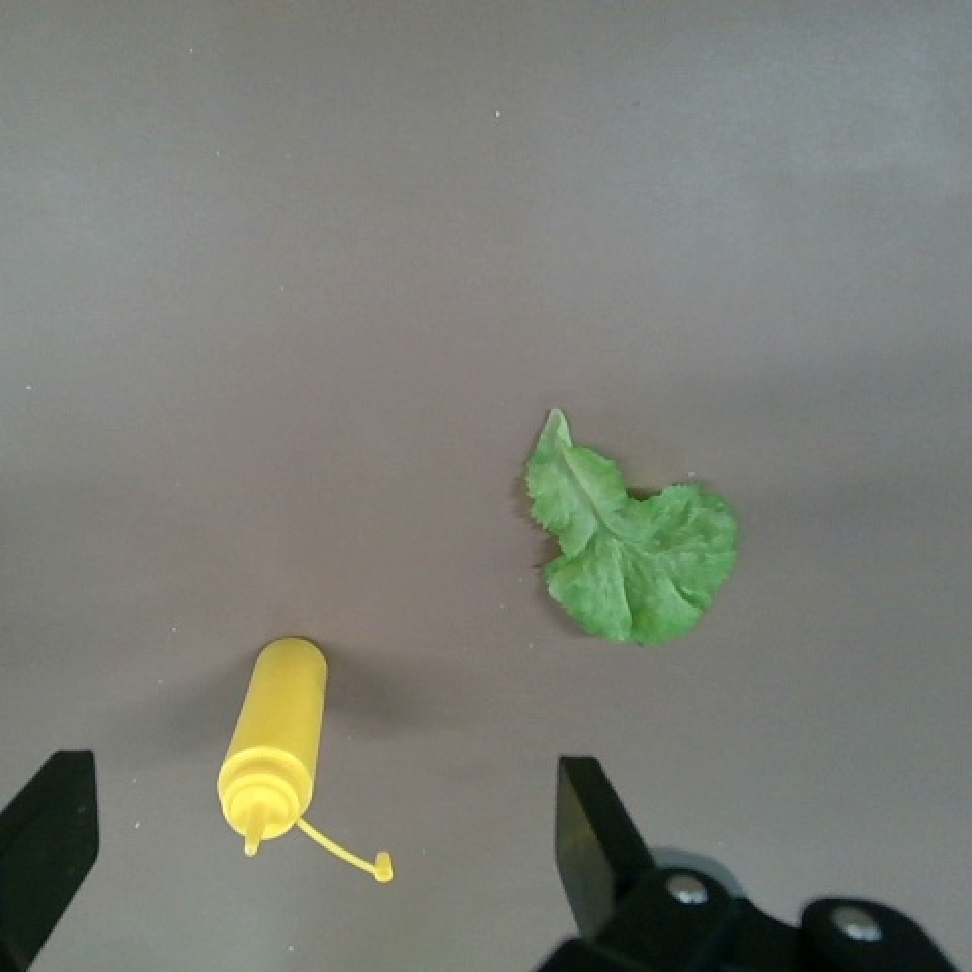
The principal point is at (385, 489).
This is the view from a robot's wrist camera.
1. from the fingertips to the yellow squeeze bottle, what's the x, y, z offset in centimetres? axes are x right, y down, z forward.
(-4.5, 6.8, 23.4)
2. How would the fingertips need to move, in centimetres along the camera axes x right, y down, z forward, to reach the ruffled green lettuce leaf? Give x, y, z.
(16.7, -1.7, 32.7)
